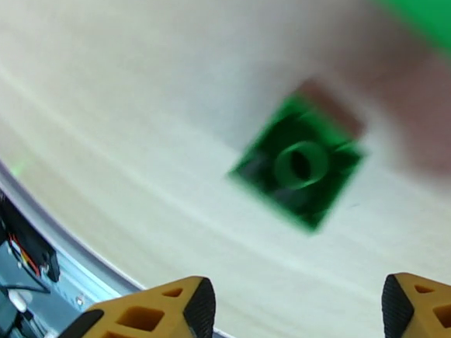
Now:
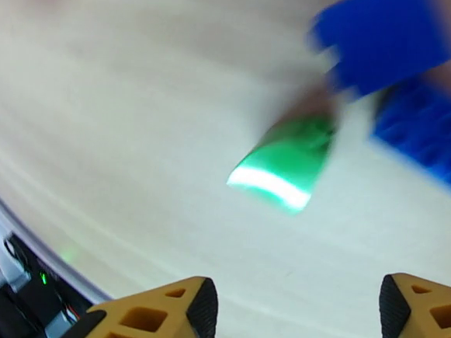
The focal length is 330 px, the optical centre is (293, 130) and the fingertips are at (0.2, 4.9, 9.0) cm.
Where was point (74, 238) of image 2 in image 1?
[29, 144]
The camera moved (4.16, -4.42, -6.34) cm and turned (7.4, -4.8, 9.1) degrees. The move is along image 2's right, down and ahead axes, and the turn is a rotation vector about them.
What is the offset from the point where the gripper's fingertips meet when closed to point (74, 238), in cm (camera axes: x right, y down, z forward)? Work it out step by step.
Same point in image 1: (29, 144)
Lens distortion: too large to triangulate
Estimated depth ≈ 23.9 cm
Right of the camera ≈ -20.6 cm
Down from the camera ≈ 10.1 cm
Offset = (right, down, depth) − fingertips = (-20.6, 10.1, 23.9) − (0.2, 4.9, 9.0) = (-20.8, 5.2, 14.9) cm
Between the fingers? no
